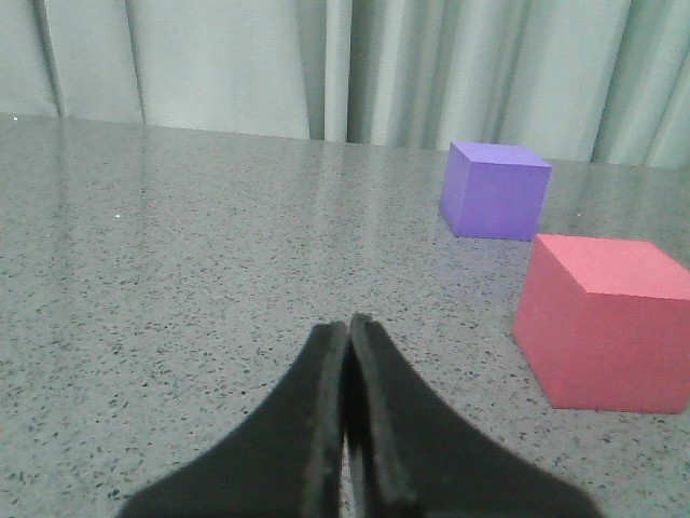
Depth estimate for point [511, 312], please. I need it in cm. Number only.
30.7
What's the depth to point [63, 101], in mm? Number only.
611
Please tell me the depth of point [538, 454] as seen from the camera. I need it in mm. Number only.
208
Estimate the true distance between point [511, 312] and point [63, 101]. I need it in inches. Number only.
21.9
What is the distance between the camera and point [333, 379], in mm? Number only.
92
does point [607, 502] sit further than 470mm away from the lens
no
